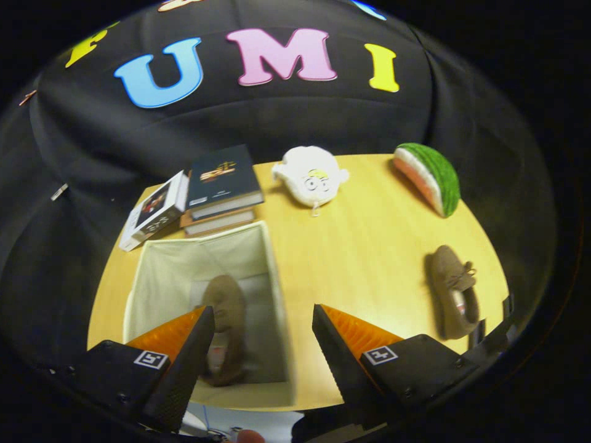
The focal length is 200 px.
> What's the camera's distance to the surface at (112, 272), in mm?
401
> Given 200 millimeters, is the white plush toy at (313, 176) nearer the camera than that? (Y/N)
N.
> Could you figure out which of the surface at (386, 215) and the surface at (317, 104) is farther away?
surface at (317, 104)
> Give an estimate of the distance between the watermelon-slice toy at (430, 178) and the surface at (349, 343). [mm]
555
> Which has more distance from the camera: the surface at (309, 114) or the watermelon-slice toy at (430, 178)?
surface at (309, 114)
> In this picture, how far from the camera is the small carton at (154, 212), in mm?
438
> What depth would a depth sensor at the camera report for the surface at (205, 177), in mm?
464
